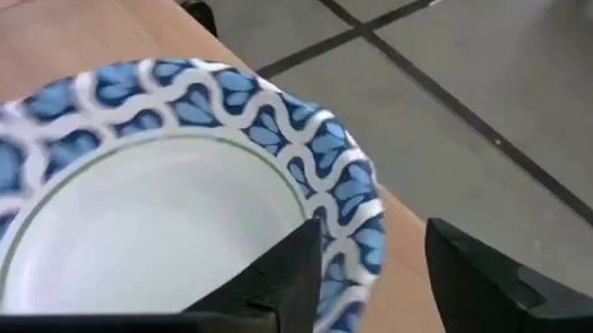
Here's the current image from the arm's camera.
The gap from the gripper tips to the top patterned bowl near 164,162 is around 12.5 cm.
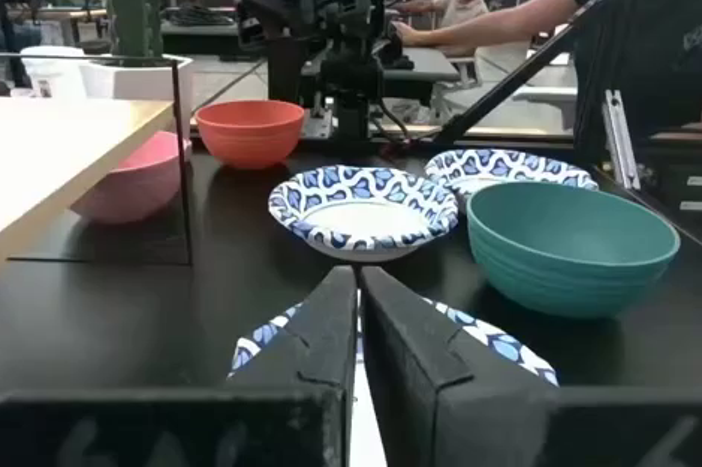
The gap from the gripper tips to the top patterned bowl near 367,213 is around 43.0 cm.
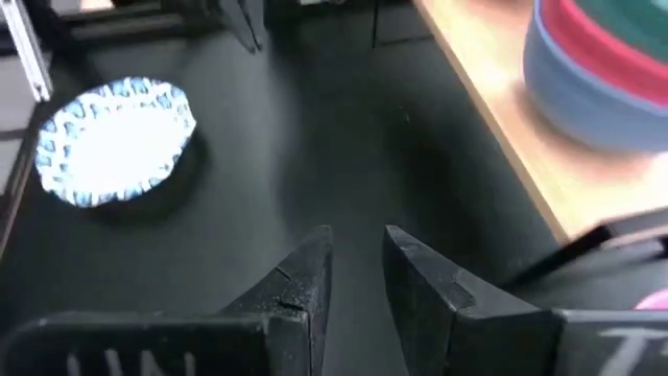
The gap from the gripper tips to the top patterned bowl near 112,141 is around 44.8 cm.
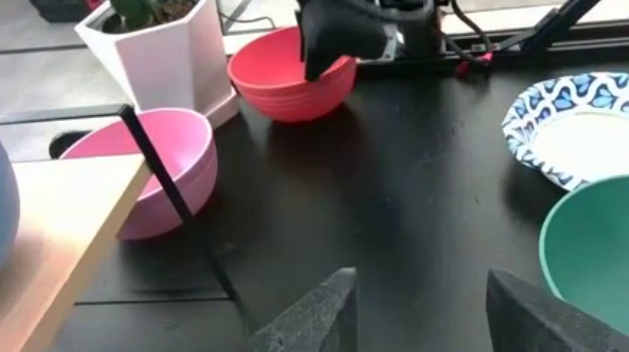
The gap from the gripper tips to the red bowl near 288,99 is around 43.7 cm.
